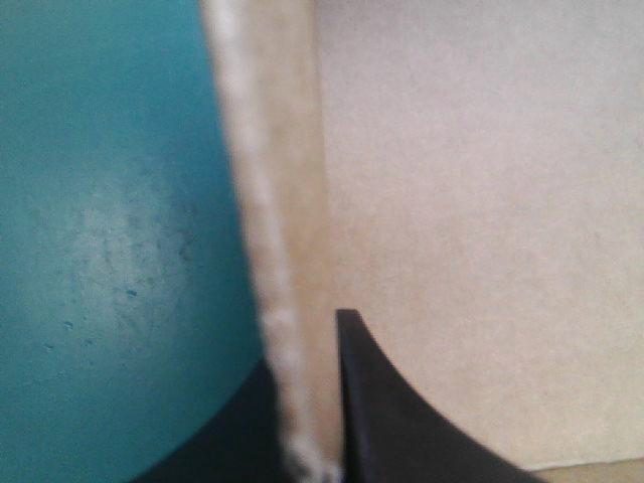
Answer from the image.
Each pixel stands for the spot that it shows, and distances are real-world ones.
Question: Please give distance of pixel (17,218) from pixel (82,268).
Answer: 3.1 cm.

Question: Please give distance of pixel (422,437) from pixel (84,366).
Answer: 17.9 cm.

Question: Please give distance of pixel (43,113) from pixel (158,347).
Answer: 10.0 cm.

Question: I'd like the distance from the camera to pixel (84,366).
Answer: 20.5 cm.

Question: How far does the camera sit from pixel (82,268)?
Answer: 19.8 cm.

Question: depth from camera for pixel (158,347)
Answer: 20.3 cm.

